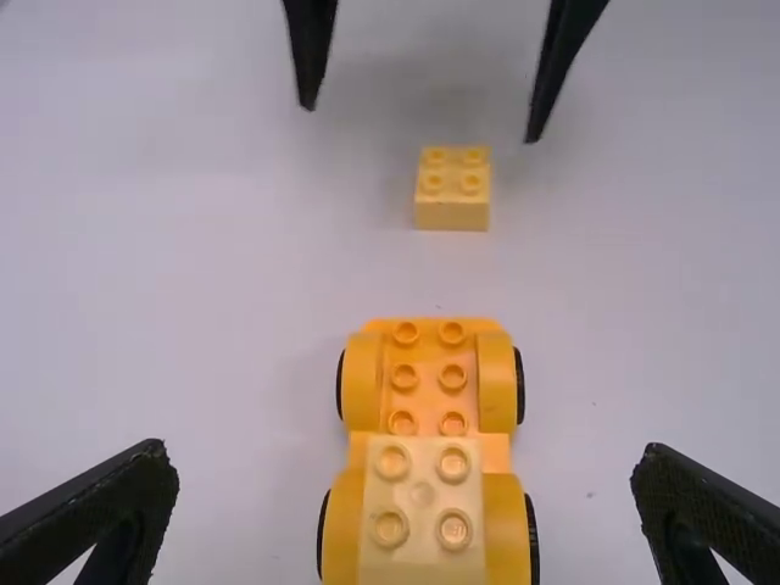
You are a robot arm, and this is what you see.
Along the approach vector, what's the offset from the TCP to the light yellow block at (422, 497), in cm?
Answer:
1.8
